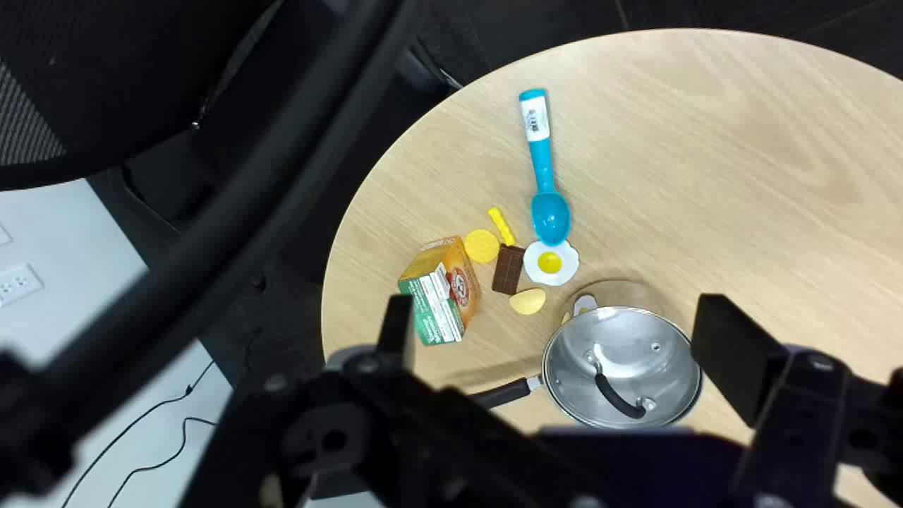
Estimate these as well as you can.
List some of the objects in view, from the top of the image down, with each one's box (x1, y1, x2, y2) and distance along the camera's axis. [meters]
1. black mesh chair: [0, 0, 447, 384], 0.863 m
2. blue ice cream scoop: [519, 89, 571, 246], 0.613 m
3. yellow round toy: [464, 229, 500, 264], 0.673 m
4. toy fried egg: [523, 241, 579, 286], 0.658 m
5. brown chocolate bar: [492, 245, 525, 295], 0.672 m
6. white power outlet: [0, 264, 43, 308], 1.411 m
7. silver pot: [472, 281, 702, 429], 0.691 m
8. yellow oval toy: [509, 288, 546, 315], 0.689 m

